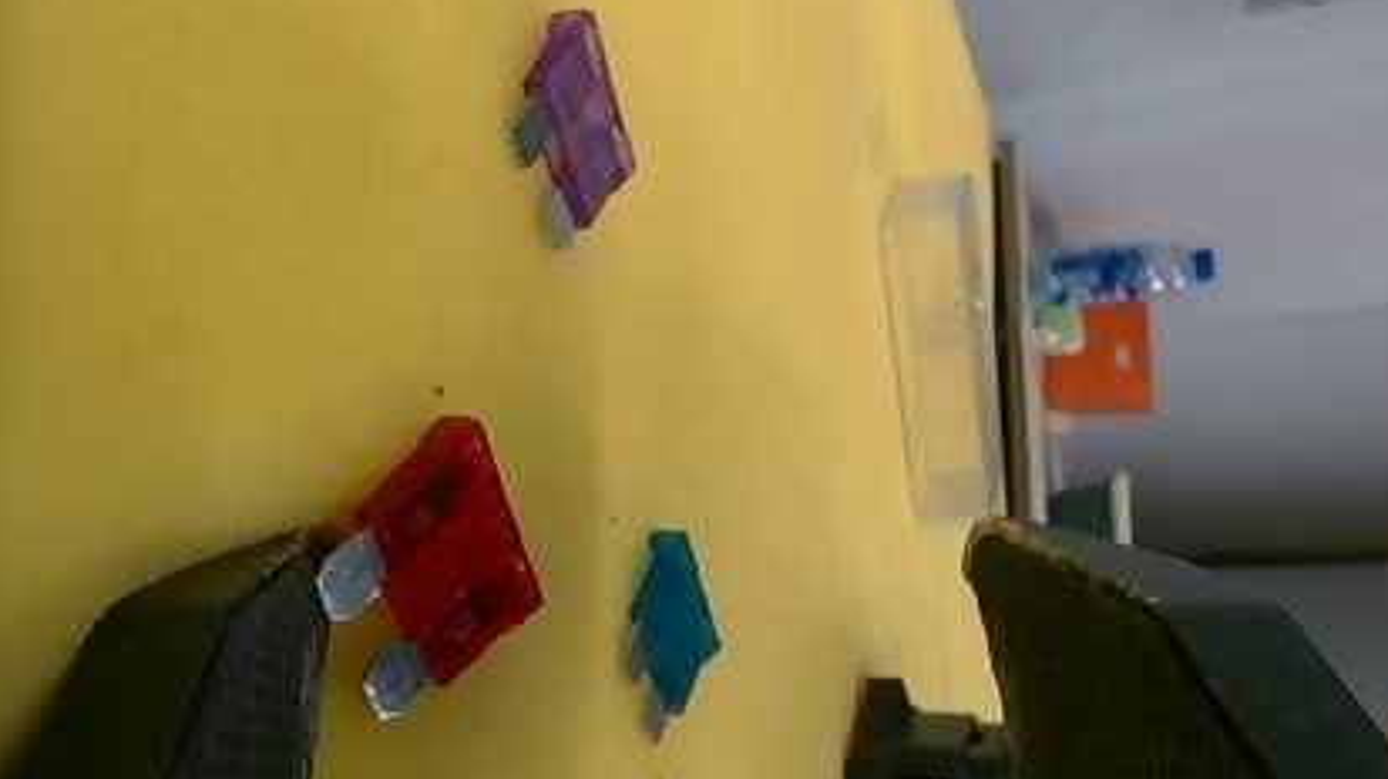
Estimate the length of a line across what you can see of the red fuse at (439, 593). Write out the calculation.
Physical size ≈ 1.6 cm
Opposite edges: (387, 481), (471, 661)
Size in the image = √((471 - 387)² + (661 - 481)²) = 199 px
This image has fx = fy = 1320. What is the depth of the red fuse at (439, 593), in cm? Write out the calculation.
Depth = focal length × physical size / size in the image = 1320 × 1.6 / 199 = 10.6 cm
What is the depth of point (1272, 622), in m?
0.07
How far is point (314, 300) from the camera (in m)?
0.10
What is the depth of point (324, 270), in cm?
10.3
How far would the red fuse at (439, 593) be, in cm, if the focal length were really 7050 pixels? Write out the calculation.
Depth = focal length × physical size / size in the image = 7050 × 1.6 / 199 = 56.7 cm
